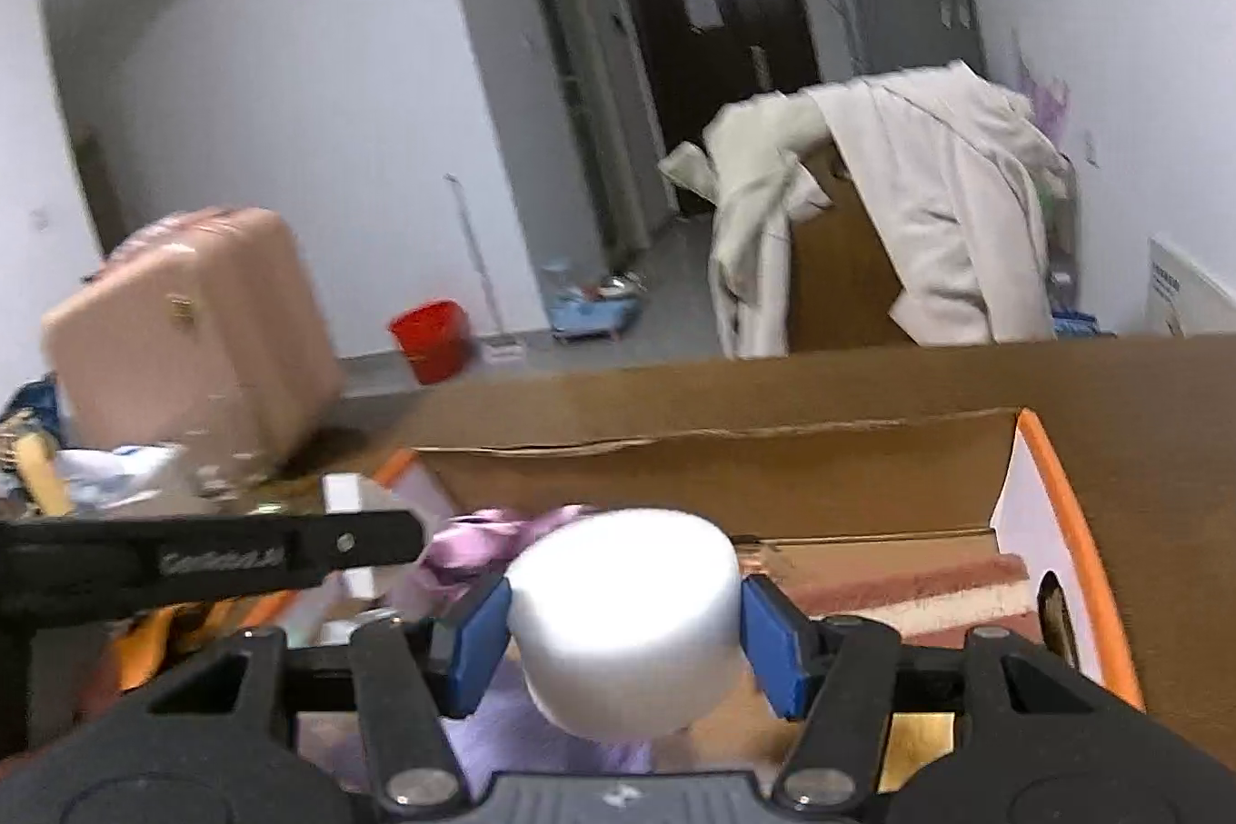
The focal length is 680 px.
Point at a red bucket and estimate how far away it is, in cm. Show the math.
Pixel: (433, 333)
Edges: (406, 357), (468, 323)
Size in the image = √((468 − 406)² + (357 − 323)²) = 71 px
Physical size ≈ 31.0 cm
Depth = focal length × physical size / size in the image = 680 × 31.0 / 71 = 296.9 cm
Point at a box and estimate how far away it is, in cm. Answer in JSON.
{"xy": [837, 501], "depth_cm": 31.2}
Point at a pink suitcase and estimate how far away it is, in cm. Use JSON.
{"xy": [201, 342], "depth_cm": 48.3}
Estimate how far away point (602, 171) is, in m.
3.69
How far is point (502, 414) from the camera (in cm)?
56.5
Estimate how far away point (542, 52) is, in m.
2.90
